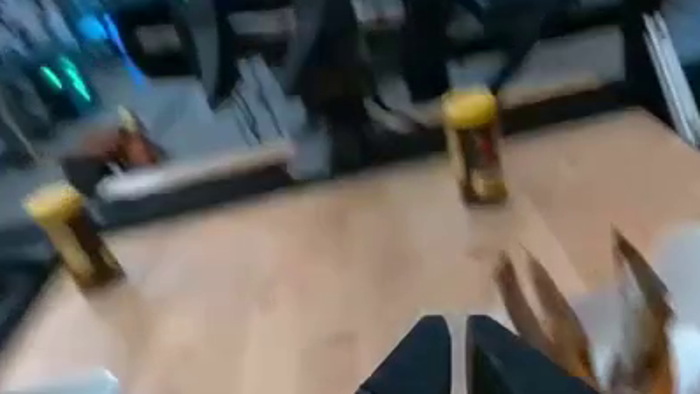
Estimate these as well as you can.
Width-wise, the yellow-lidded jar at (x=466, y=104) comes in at 49 mm.
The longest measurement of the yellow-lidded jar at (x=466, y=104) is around 110 mm.
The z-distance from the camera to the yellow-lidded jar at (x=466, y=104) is 530 mm.
